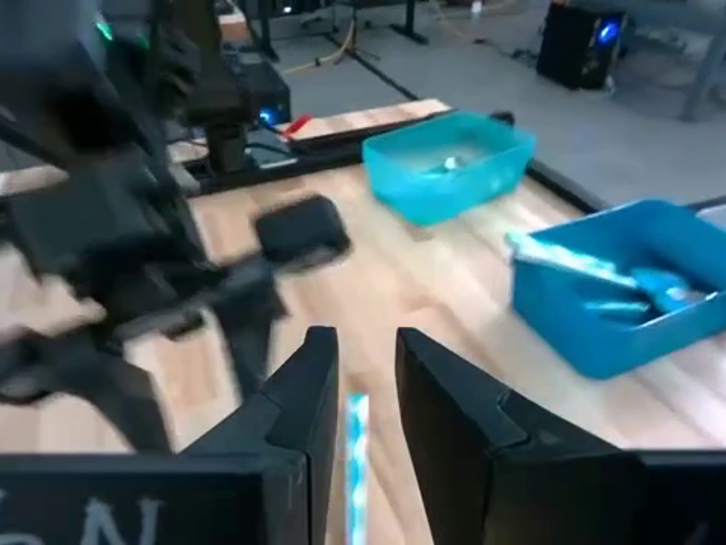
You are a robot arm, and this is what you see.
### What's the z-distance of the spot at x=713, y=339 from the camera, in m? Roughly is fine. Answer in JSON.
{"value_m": 0.44}

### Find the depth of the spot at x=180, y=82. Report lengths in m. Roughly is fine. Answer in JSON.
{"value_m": 0.27}

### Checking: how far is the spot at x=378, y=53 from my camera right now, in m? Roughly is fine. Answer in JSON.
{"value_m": 4.20}

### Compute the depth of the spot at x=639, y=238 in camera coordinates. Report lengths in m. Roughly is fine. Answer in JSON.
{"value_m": 0.52}

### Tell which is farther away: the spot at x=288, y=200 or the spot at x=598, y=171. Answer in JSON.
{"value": "spot at x=598, y=171"}

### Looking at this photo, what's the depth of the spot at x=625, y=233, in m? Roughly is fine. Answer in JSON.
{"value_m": 0.51}

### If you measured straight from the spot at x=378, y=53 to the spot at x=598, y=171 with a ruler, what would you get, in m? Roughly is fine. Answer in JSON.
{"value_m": 2.41}

